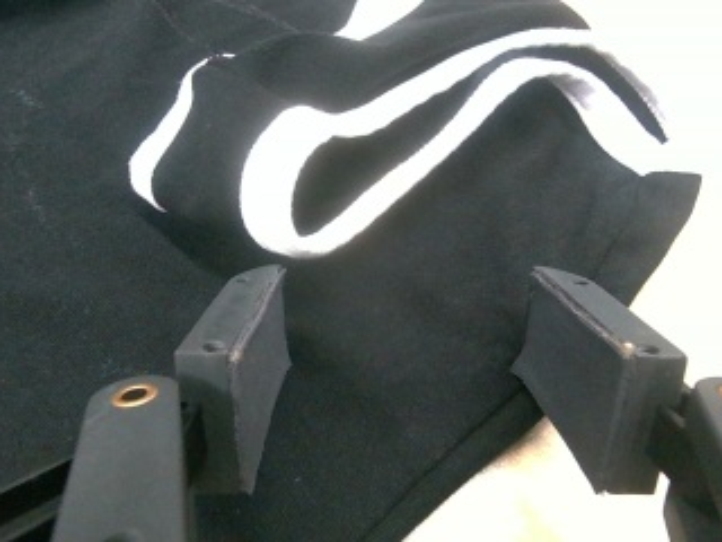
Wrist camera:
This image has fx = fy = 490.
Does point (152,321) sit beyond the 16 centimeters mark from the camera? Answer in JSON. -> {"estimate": false}
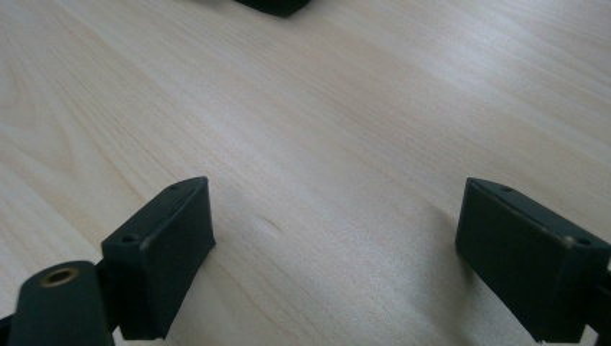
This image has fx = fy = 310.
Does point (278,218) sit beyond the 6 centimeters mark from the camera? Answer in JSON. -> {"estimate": true}
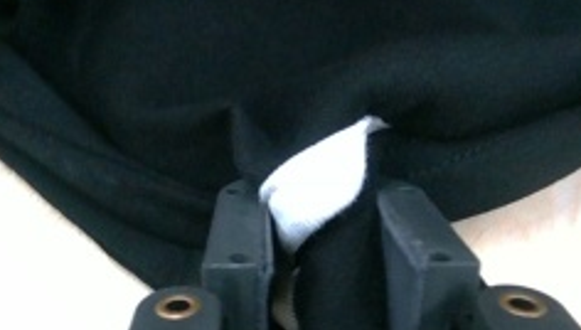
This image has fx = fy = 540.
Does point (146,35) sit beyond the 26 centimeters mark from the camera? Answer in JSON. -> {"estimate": false}
